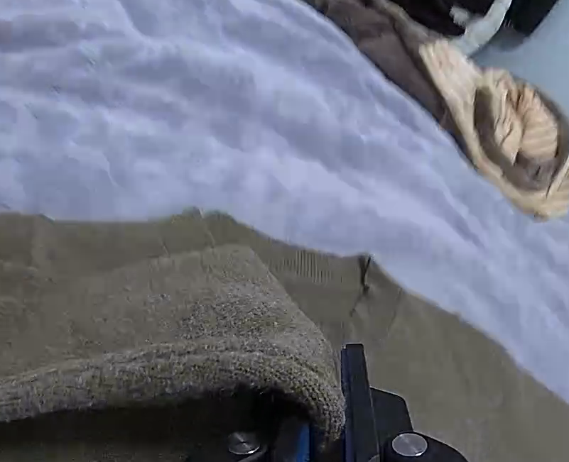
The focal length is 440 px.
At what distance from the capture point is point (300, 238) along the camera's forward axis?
32.7 centimetres

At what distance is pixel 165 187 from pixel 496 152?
0.514 metres

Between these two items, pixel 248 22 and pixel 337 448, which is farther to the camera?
pixel 248 22

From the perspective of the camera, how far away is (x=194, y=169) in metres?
0.321

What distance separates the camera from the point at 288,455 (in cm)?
8.0

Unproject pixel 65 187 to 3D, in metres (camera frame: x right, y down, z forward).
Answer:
(-0.137, -0.027, 0.250)

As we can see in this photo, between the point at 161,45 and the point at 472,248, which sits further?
the point at 472,248

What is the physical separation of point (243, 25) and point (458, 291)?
1.259 ft

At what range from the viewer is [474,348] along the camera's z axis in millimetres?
354

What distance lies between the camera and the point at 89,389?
107 millimetres

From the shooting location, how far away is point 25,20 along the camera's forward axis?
0.983 feet

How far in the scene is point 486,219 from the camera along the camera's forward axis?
0.500 m

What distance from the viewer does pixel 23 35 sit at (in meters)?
0.288

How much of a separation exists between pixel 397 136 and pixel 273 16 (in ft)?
0.772

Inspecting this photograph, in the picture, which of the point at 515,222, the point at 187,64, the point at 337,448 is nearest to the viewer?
the point at 337,448

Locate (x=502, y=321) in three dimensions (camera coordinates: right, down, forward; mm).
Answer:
(221, 92, 403)

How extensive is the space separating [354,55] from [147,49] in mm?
341

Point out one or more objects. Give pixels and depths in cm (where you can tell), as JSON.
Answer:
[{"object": "sleeve", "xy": [102, 349]}, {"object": "blanket", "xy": [508, 130], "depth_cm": 64.0}, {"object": "bed", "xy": [45, 43], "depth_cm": 29.7}]
